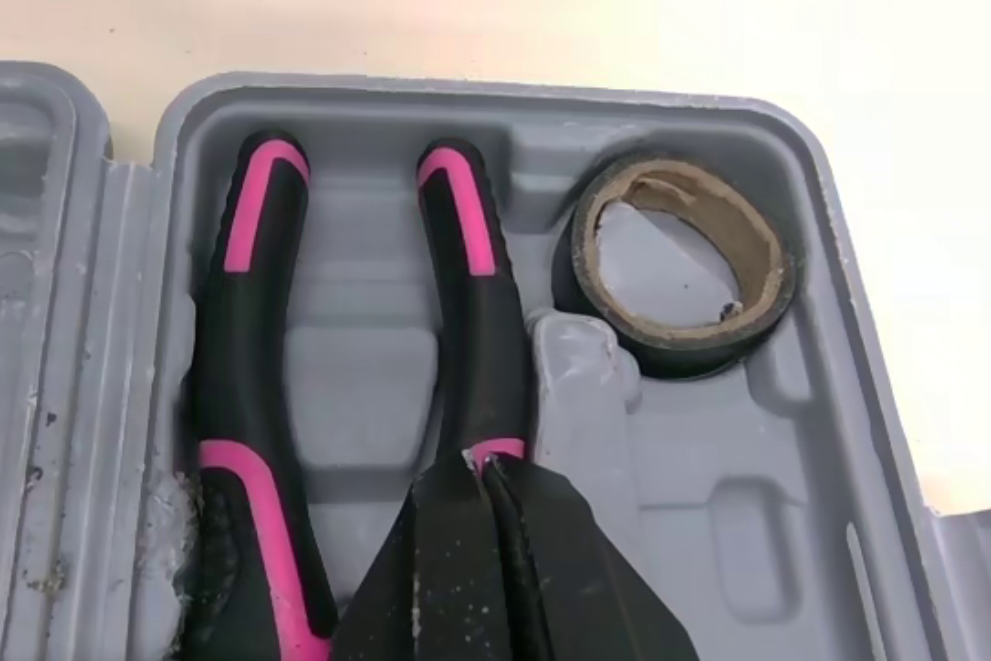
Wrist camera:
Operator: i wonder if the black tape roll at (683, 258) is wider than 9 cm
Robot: no
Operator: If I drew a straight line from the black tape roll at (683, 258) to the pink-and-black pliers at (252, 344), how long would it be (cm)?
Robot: Looks like 8.0 cm.
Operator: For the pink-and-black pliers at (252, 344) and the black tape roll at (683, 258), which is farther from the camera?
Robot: My answer is the black tape roll.
